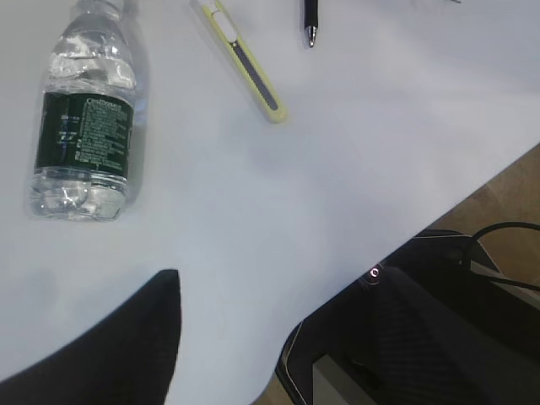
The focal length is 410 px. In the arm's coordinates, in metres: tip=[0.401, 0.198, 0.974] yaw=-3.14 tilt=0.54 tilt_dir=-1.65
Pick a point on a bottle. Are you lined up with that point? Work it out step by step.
Bottle: at (79, 180)
Where the gripper would land: (261, 275)
Offset right in the image ≈ -0.120 m
Offset up in the image ≈ 0.061 m
Image right, in the arm's axes = (cos(yaw), sin(yaw)) = (cos(-3.14), sin(-3.14)) = (-1.000, -0.002)
Image up, in the arm's axes = (-sin(yaw), cos(yaw)) = (0.002, -1.000)
Move = offset right × image right + offset up × image up = -0.120 × (-1.000, -0.002) + 0.061 × (0.002, -1.000) = (0.120, -0.061) m
Goal = tip + move = (0.401, 0.198) + (0.120, -0.061) = (0.521, 0.137) m
Distance to move = √(0.120² + (-0.061)²) = 0.135 m
Lined up (within 0.02 m)? 0.135 ≥ 0.02, so no
